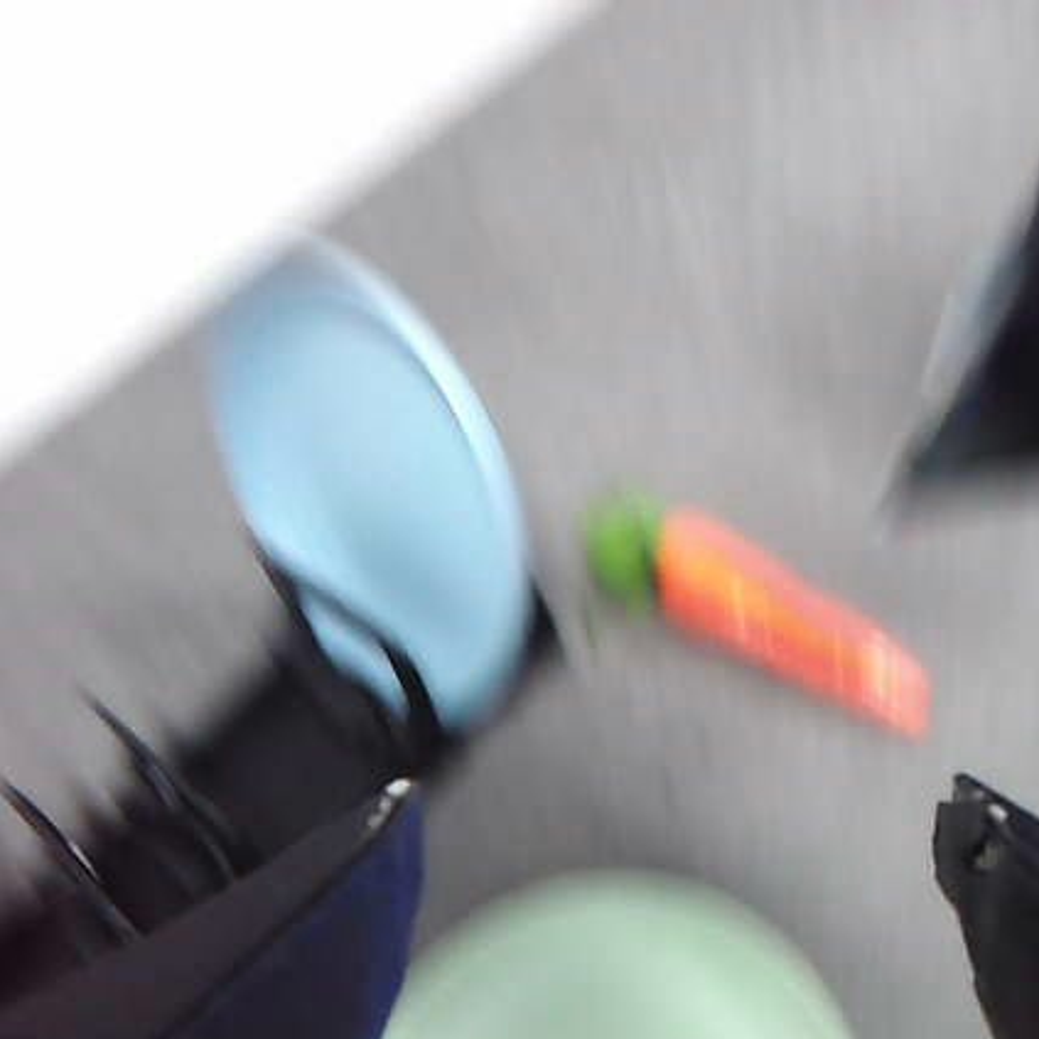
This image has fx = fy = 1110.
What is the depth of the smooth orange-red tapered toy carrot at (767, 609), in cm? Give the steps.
True span ~ 18.1 cm
Opposite edges: (590, 517), (928, 693)
Span in the image = sqrt((928 - 590)**2 + (693 - 517)**2) = 381 px
Depth = focal length * true span / span in the image = 1110 * 18.1 / 381 = 52.7 cm
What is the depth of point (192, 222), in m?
0.752
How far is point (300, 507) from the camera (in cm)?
53.4
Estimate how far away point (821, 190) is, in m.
0.695
